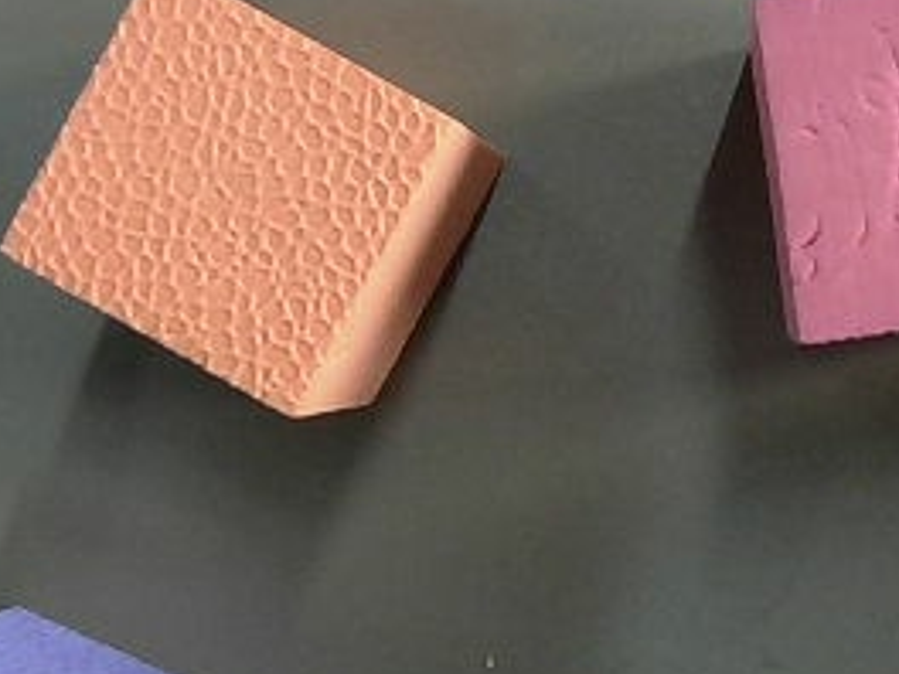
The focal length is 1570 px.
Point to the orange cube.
243,226
